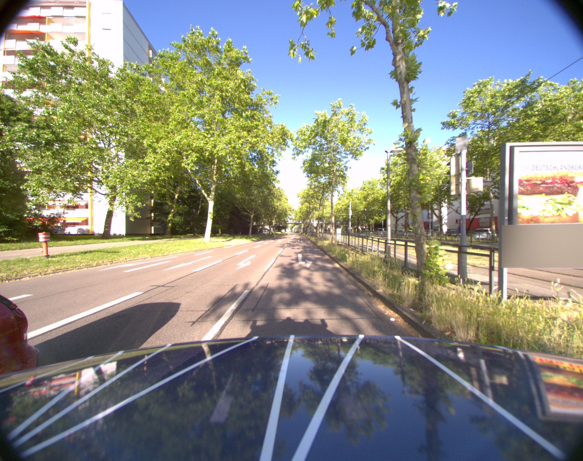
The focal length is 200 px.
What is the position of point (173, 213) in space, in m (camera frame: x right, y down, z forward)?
(-18.49, -2.93, 31.70)

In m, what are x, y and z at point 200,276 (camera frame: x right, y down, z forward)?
(-3.65, 1.74, 8.16)

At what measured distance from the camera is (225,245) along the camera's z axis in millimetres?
22344

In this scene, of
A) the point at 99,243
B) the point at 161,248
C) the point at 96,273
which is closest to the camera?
the point at 96,273

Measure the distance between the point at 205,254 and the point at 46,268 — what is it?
822 cm

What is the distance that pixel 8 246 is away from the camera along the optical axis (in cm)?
1276

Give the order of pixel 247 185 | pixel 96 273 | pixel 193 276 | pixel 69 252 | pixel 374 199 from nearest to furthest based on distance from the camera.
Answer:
pixel 193 276 < pixel 96 273 < pixel 69 252 < pixel 247 185 < pixel 374 199

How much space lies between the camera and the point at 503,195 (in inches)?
126

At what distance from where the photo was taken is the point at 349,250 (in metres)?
12.6

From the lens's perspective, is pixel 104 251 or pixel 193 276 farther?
pixel 104 251

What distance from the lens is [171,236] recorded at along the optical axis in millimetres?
30549

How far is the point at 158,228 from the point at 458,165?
1972 inches

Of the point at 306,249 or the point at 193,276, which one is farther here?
the point at 306,249

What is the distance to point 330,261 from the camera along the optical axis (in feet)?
34.4

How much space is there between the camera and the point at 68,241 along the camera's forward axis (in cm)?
1689

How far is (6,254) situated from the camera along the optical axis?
11.6 m

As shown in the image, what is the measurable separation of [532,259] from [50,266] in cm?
1572

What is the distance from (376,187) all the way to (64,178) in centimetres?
4136

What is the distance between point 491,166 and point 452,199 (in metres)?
18.4

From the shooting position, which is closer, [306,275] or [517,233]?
[517,233]

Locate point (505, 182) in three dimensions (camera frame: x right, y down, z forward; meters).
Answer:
(3.36, -0.80, 3.23)

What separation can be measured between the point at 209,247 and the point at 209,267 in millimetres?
10410

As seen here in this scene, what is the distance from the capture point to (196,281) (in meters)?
7.33
